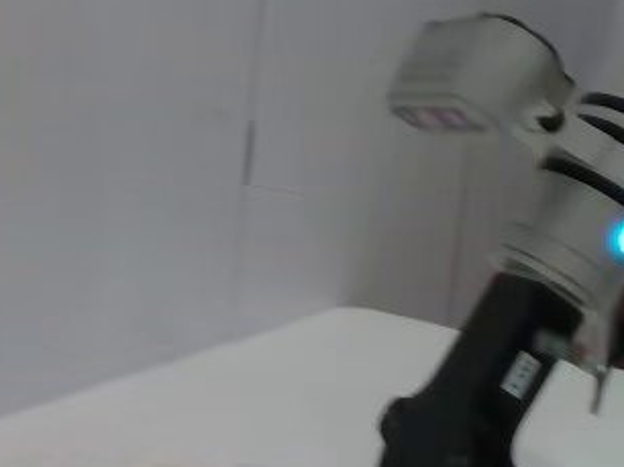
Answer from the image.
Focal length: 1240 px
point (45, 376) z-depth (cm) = 72.6
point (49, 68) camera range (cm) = 67.4
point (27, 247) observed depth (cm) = 68.9
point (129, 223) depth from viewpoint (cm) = 76.2
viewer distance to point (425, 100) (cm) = 48.2
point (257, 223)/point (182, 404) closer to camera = point (182, 404)
